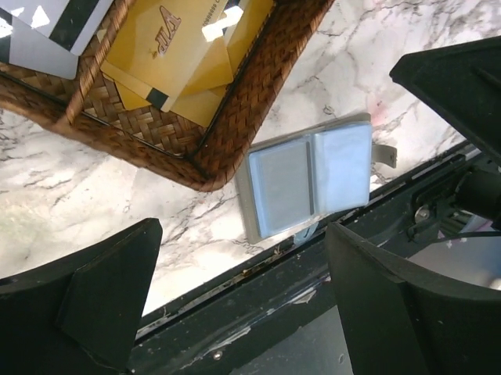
**Question:** If every pixel's y were replaced by height minus y, which side would the brown woven tray at 68,112 land on, right or left?
**Answer:** Left

**Question:** Sweeping your eyes across from the right edge, would the gold credit card at 160,46 be seen after or before the midpoint?
**Answer:** After

